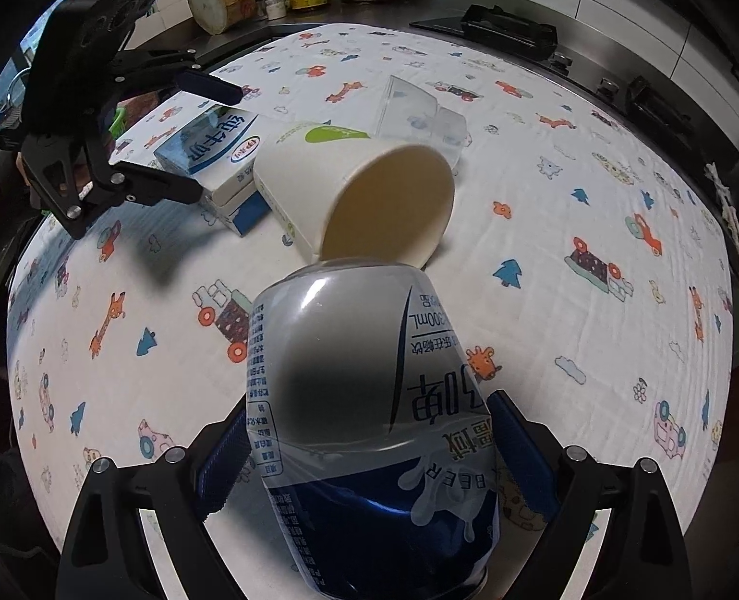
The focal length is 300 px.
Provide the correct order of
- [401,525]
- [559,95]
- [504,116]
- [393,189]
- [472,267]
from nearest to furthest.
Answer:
[401,525]
[393,189]
[472,267]
[504,116]
[559,95]

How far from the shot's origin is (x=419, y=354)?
0.081 metres

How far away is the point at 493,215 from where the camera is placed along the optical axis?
16.1 centimetres

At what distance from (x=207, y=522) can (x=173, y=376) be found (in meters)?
0.079

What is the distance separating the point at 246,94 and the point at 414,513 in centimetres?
38.5

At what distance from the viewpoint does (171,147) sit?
154 mm

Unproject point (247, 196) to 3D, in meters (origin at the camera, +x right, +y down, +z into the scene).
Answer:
(-0.067, -0.057, 0.146)

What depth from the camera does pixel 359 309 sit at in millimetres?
78

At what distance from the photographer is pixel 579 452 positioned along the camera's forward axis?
6.2 cm

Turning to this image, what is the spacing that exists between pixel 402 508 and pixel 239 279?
13.8 cm

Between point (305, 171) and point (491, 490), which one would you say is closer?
point (491, 490)

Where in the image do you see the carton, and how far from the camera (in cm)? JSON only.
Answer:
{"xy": [214, 149], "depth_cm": 14.5}

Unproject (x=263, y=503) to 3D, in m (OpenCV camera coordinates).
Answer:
(-0.049, 0.091, 0.104)

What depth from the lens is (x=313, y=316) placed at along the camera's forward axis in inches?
2.99

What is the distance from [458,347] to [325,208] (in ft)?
0.195

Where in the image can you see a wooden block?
(220, 4)

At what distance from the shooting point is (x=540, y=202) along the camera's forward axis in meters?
0.166

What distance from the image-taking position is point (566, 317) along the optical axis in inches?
5.22

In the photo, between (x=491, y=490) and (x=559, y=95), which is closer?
(x=491, y=490)
